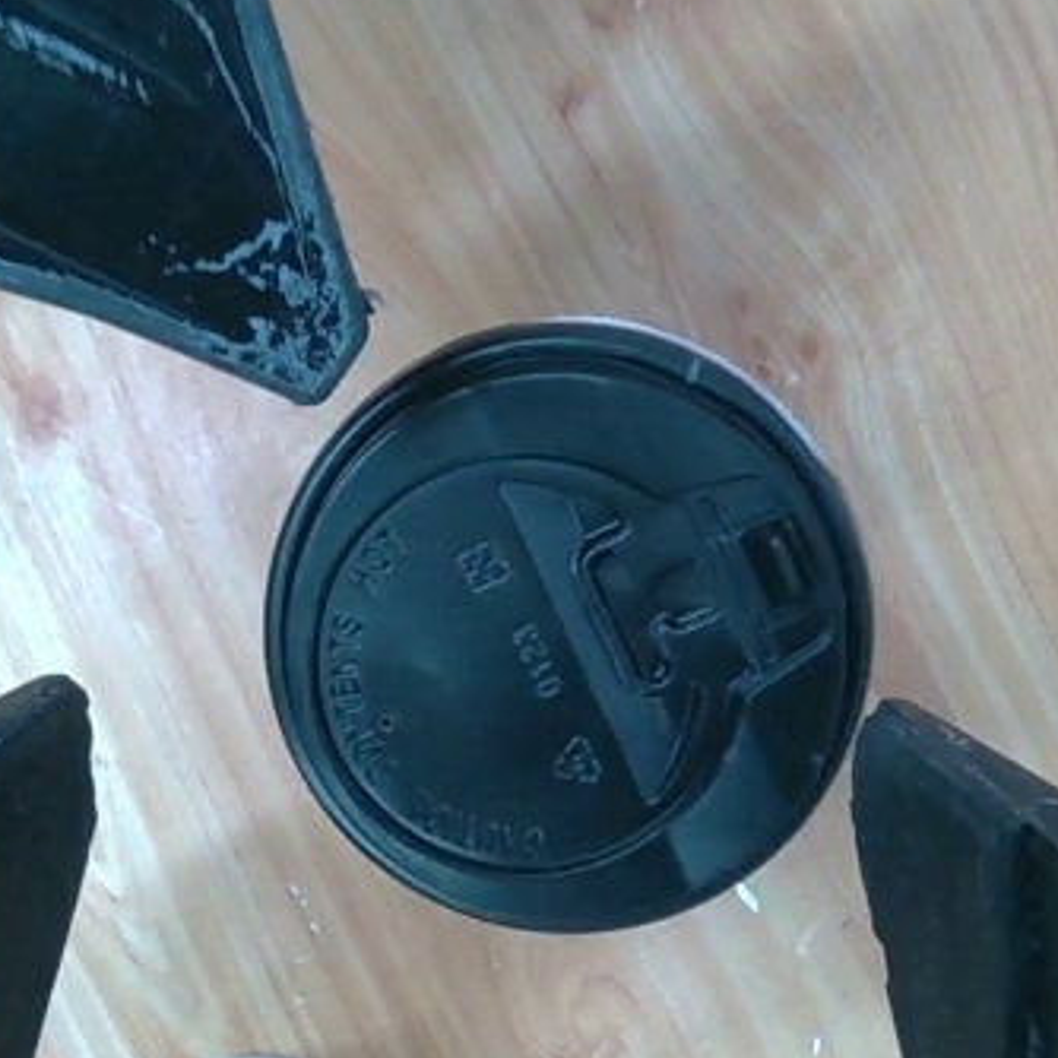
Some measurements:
Give your best guess for how wide the black lid seen at (571, 619) is. Answer: 87 millimeters
What's the depth to the black lid seen at (571, 619)? Answer: 190 millimeters
